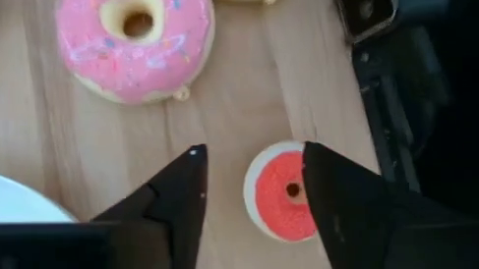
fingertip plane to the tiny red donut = 0.033 m
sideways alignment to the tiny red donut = 0.019 m to the right
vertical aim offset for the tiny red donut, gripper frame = 0.049 m down
